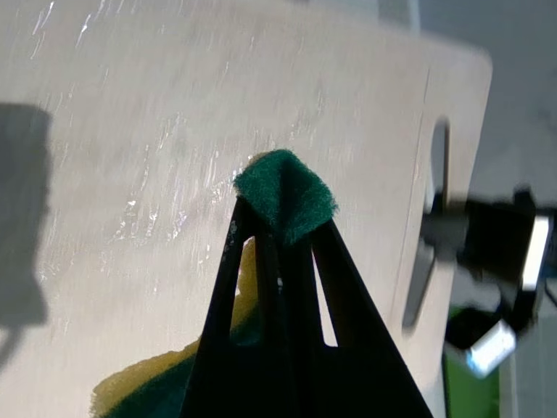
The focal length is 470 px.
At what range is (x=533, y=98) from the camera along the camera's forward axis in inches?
22.45

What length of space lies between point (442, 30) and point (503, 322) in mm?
387

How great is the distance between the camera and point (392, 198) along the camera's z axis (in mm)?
343

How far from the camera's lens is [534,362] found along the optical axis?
1.017 metres

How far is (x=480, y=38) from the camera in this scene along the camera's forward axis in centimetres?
58.0

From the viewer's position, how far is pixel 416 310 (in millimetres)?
372

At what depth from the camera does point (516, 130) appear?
589 millimetres

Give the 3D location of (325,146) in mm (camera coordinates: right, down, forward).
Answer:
(29, -40, 307)

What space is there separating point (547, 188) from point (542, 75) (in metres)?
0.131

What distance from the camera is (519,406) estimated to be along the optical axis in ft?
3.468

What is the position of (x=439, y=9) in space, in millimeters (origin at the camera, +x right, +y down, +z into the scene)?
(190, -239, 592)

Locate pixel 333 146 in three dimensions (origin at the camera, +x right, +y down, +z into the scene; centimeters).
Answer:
(3.4, -4.0, 31.0)

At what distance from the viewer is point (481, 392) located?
100.4 cm

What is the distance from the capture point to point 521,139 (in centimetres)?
58.9
